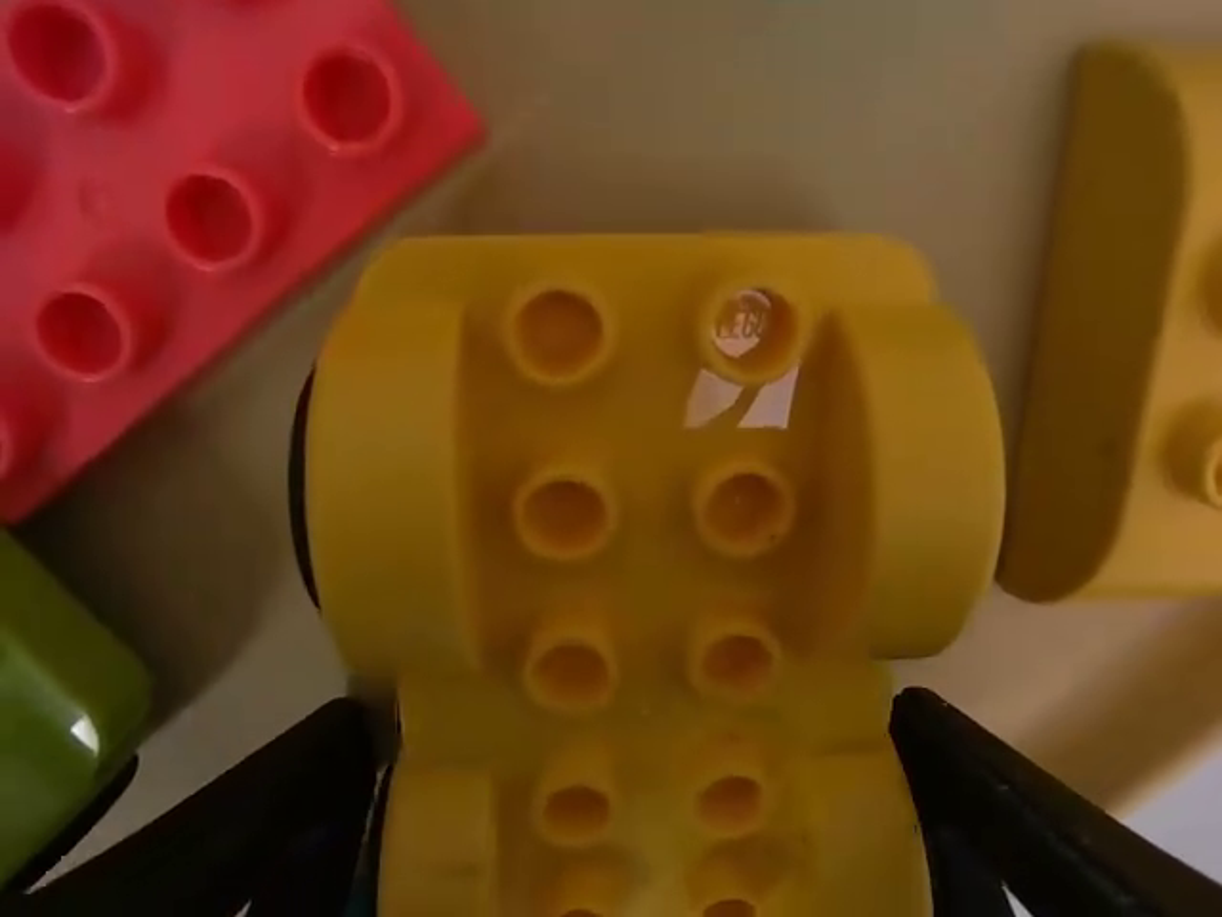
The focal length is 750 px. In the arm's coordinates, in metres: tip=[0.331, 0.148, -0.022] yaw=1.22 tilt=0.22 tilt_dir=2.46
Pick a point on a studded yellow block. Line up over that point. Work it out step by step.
Studded yellow block: at (650, 497)
Where the gripper would land: (631, 736)
Offset right in the image ≈ 0.000 m
Offset up in the image ≈ 0.038 m
Image right, in the arm's axes = (cos(yaw), sin(yaw)) = (cos(1.22), sin(1.22)) = (0.344, 0.939)
Image up, in the arm's axes = (-sin(yaw), cos(yaw)) = (-0.939, 0.344)
Move = offset right * image right + offset up * image up = 0.000 * (0.344, 0.939) + 0.038 * (-0.939, 0.344) = (-0.036, 0.013) m
Goal = tip + move = (0.331, 0.148) + (-0.036, 0.013) = (0.295, 0.161) m
Length of the move = sqrt((-0.036)^2 + 0.013^2) = 0.038 m
Lined up before the move (within 0.02 m)? 0.038 >= 0.02, so no
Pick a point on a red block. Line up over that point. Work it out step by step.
Red block: at (239, 182)
Where the gripper would land: (631, 736)
Offset right in the image ≈ -0.034 m
Offset up in the image ≈ 0.065 m
Image right, in the arm's axes = (cos(yaw), sin(yaw)) = (cos(1.22), sin(1.22)) = (0.344, 0.939)
Image up, in the arm's axes = (-sin(yaw), cos(yaw)) = (-0.939, 0.344)
Move = offset right * image right + offset up * image up = -0.034 * (0.344, 0.939) + 0.065 * (-0.939, 0.344) = (-0.073, -0.010) m
Goal = tip + move = (0.331, 0.148) + (-0.073, -0.010) = (0.258, 0.138) m
Length of the move = sqrt((-0.073)^2 + (-0.010)^2) = 0.074 m
Lined up before the move (within 0.02 m)? 0.074 >= 0.02, so no
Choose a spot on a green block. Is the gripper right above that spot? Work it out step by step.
Green block: at (48, 705)
Where the gripper would land: (631, 736)
Offset right in the image ≈ -0.057 m
Offset up in the image ≈ 0.019 m
Image right, in the arm's axes = (cos(yaw), sin(yaw)) = (cos(1.22), sin(1.22)) = (0.344, 0.939)
Image up, in the arm's axes = (-sin(yaw), cos(yaw)) = (-0.939, 0.344)
Move = offset right * image right + offset up * image up = -0.057 * (0.344, 0.939) + 0.019 * (-0.939, 0.344) = (-0.037, -0.047) m
Goal = tip + move = (0.331, 0.148) + (-0.037, -0.047) = (0.294, 0.101) m
Length of the move = sqrt((-0.037)^2 + (-0.047)^2) = 0.060 m
Lined up (within 0.02 m)? 0.060 >= 0.02, so no
